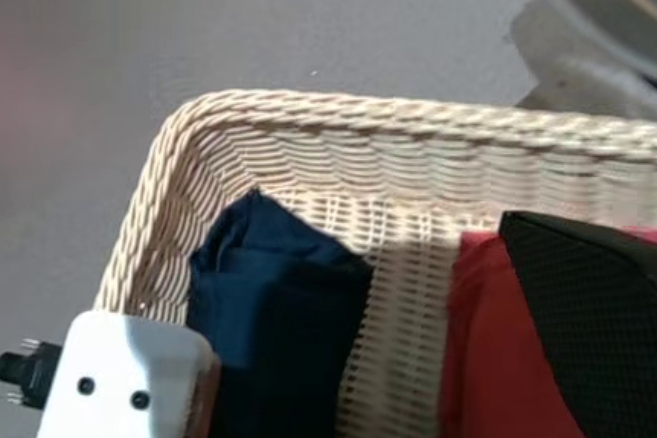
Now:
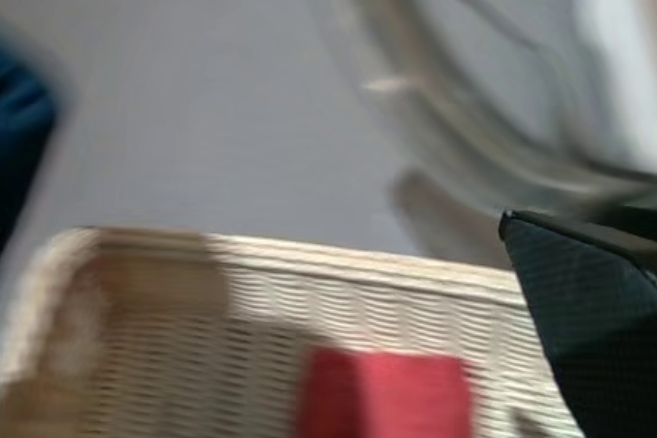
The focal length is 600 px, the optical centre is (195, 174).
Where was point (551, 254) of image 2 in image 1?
on the gripper
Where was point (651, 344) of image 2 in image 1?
on the gripper
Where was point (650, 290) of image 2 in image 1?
on the gripper
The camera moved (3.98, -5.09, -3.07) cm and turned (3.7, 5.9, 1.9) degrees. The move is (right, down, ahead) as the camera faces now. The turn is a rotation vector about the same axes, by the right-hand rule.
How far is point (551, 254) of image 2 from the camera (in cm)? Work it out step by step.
In image 1: it moves with the camera, so can't triangulate
Estimated depth: about 9.3 cm
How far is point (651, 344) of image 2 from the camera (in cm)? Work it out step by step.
In image 1: it moves with the camera, so can't triangulate
Estimated depth: about 7.3 cm
